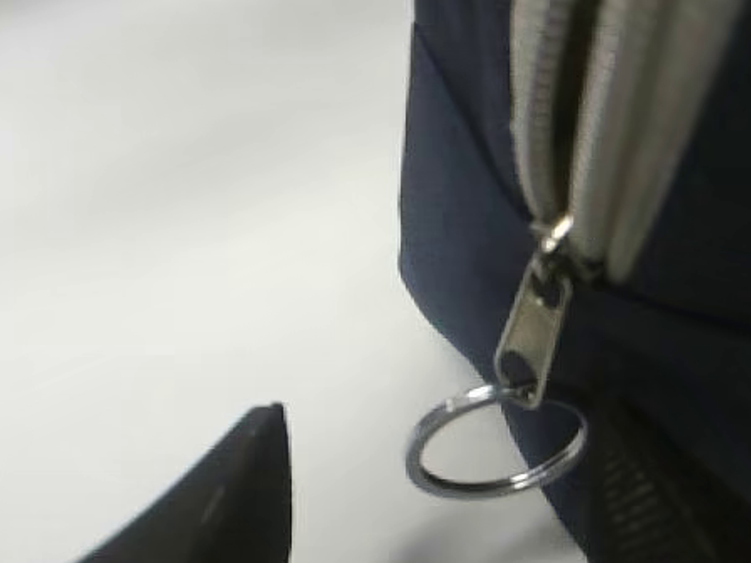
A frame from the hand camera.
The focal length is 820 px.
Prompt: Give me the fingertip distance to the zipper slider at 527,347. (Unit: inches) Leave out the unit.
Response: 0.9

